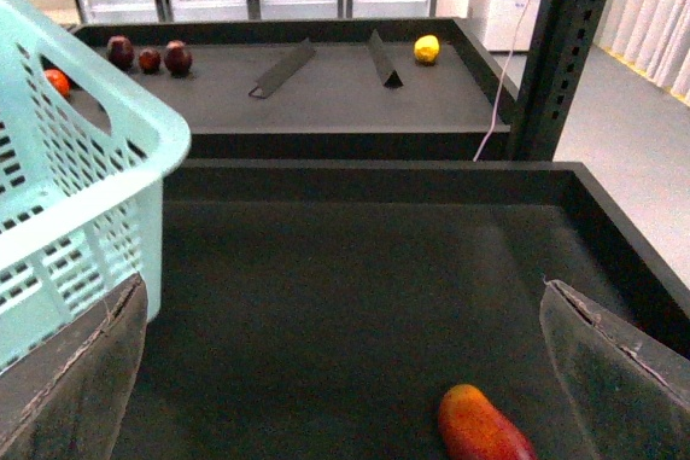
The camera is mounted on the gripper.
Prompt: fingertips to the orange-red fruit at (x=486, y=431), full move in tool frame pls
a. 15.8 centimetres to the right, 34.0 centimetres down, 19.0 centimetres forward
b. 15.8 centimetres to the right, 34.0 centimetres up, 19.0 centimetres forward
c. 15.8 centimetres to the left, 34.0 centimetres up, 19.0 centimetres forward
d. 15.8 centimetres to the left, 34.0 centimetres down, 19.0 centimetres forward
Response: a.

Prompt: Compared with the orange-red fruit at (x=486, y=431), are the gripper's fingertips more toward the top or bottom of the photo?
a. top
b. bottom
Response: a.

